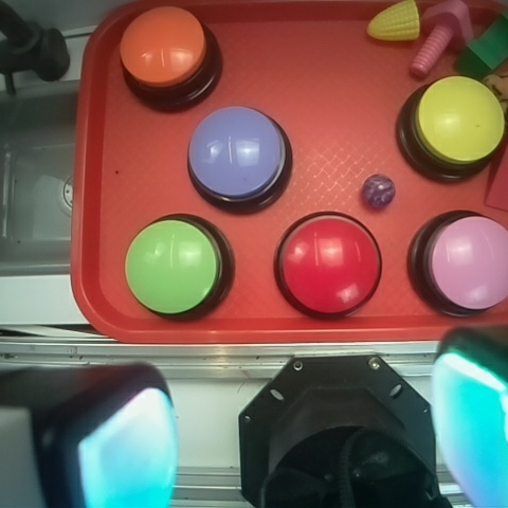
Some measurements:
Which of the red tray and the purple button is at the front, depth-wise? Return JSON.
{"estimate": "purple button"}
Straight-line distance, the red tray at (333,74) to the purple button at (238,153) (centimeters)? Return JSON.
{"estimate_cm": 11.9}
What does the purple button measure across (centimeters)? Return JSON.
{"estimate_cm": 7.4}
